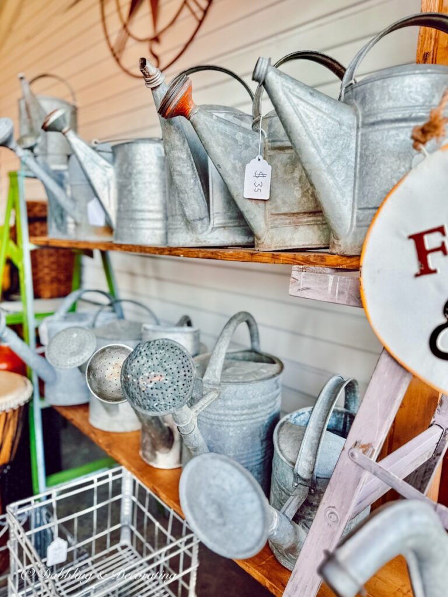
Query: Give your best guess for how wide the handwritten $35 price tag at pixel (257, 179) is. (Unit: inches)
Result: roughly 1.6 inches
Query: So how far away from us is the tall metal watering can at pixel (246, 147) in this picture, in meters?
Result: 0.984 meters.
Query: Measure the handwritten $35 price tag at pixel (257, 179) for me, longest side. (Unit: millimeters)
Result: 68 millimeters or so.
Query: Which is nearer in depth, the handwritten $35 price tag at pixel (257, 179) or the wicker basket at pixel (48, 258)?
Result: The handwritten $35 price tag is the nearer one.
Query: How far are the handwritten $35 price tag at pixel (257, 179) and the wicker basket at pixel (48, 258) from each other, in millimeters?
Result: Roughly 1414 millimeters in a straight line.
